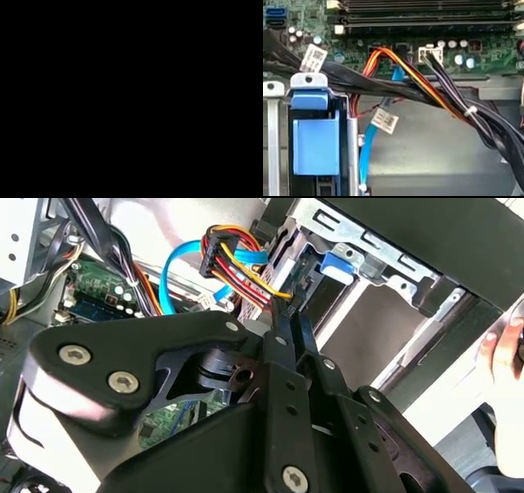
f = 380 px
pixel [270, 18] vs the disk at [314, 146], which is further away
Pixel [270, 18].
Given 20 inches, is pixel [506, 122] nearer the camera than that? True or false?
True.
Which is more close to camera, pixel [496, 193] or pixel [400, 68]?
Pixel [400, 68].
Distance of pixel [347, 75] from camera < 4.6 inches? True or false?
False.
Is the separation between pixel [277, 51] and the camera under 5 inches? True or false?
False.
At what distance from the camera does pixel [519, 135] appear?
10.5 inches.
